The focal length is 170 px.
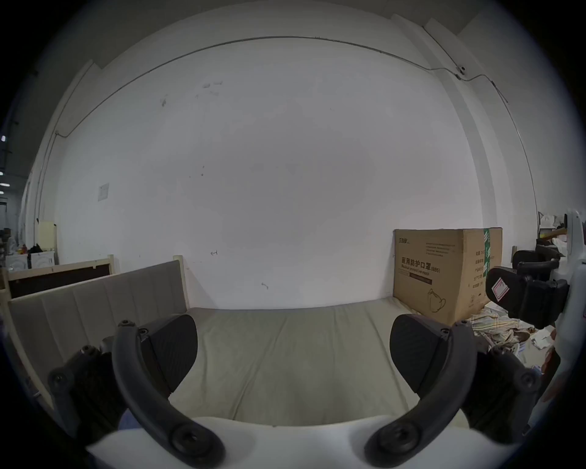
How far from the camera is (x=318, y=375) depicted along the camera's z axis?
46.9 centimetres

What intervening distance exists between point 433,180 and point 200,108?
2.063 metres

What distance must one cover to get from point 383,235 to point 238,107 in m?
1.453

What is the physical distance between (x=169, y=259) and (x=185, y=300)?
12.73 inches

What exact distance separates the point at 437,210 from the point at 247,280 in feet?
5.277

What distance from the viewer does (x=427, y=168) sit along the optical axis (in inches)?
43.98

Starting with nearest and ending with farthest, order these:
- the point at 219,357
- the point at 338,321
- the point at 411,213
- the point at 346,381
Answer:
the point at 346,381 → the point at 219,357 → the point at 338,321 → the point at 411,213

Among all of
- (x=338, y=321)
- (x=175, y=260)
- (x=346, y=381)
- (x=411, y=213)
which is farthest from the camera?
(x=411, y=213)

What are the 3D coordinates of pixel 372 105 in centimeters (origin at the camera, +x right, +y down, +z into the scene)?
(66.7, -109.0, 108.7)

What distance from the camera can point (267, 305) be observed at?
109.2 cm

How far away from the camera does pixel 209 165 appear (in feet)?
3.487

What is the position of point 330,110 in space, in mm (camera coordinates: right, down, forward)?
(284, -958, 1083)

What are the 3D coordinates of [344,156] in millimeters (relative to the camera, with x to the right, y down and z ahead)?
(357, -550, 1097)

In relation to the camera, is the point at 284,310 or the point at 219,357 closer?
the point at 219,357

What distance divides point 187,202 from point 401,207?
1.553 meters

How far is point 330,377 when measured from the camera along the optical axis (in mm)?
455

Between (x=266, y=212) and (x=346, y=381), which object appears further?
(x=266, y=212)

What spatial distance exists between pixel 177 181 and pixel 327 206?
43.06 inches

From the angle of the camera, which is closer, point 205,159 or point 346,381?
point 346,381

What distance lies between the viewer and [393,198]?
3.666 feet

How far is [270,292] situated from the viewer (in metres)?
1.093

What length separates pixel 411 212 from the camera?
1126 mm

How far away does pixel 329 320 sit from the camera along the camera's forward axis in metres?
0.892
